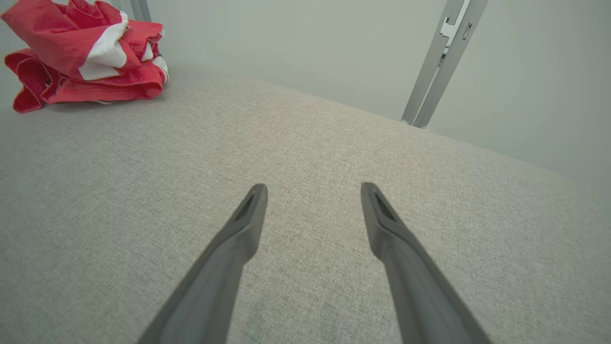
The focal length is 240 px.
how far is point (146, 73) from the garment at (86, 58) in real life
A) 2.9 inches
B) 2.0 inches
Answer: A
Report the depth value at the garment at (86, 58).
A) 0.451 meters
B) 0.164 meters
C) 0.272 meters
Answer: C
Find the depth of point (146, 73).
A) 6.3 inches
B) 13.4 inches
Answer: B
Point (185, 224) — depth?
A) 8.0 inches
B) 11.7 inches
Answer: A
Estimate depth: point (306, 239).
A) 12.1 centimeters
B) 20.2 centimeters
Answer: B
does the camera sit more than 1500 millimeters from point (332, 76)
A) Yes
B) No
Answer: B
